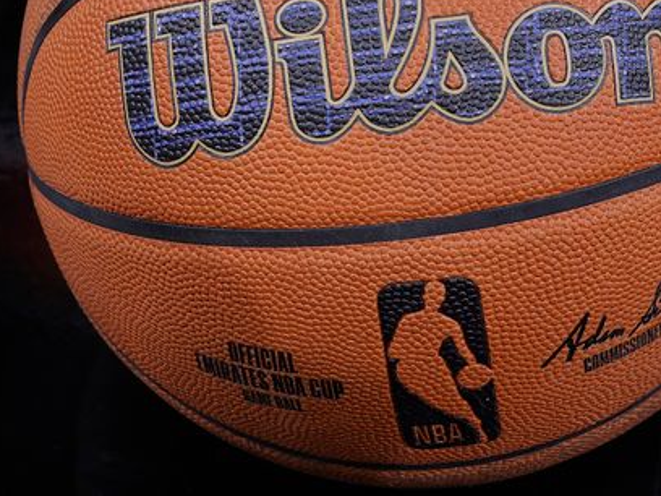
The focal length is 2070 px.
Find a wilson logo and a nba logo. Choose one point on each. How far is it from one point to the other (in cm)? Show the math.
Wilson logo: pixel (383, 65), depth ≈ 60.0 cm
Nba logo: pixel (438, 362), depth ≈ 61.9 cm
Difference across the image ≈ 9.0 cm
Depth difference = 61.9 - 60.0 = 1.9 cm
Distance = √(difference across the image² + depth difference²) = √(9.0² + 1.9²) = 9.2 cm
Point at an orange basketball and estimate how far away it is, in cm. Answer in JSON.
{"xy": [422, 89], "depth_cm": 60.0}
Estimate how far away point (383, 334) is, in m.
0.615
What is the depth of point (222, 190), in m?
0.614
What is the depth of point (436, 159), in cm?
60.1
